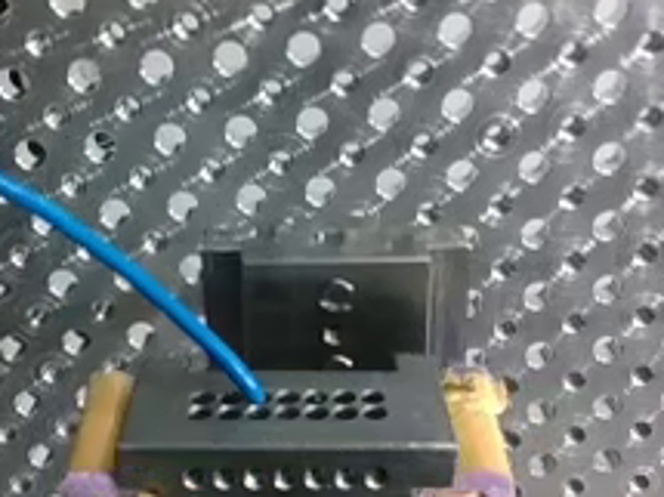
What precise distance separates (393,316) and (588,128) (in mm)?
139

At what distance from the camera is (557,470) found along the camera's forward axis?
0.292 meters

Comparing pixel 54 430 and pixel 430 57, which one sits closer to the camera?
pixel 430 57

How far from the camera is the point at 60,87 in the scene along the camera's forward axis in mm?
245

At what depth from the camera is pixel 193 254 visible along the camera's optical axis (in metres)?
0.263

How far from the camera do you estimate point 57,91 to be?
9.65 inches

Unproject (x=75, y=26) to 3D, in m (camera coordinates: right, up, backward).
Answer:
(-0.066, 0.058, -0.239)

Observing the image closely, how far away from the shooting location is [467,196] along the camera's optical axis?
0.848 ft

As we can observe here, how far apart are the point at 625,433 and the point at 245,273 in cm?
19.6

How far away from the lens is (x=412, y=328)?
13.5 centimetres

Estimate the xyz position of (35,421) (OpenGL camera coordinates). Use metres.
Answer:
(-0.092, -0.053, -0.282)

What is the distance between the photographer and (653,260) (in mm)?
268

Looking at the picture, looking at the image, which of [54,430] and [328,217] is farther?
[54,430]

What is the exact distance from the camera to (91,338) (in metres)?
0.272

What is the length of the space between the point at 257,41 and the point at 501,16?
0.205 feet

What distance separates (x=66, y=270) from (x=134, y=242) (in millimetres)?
22

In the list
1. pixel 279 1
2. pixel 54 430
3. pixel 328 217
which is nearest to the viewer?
pixel 279 1

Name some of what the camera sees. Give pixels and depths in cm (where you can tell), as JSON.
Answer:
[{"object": "holder", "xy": [332, 294], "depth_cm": 13.4}, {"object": "connector", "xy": [285, 458]}]
